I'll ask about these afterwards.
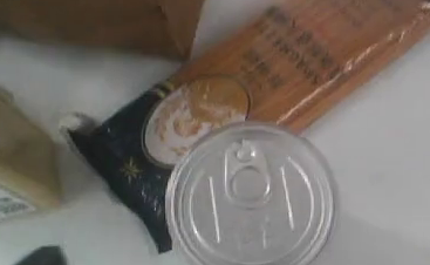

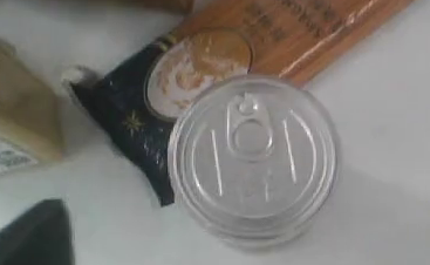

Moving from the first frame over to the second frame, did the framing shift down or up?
Down
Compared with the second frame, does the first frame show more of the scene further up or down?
Up
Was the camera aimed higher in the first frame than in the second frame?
Yes
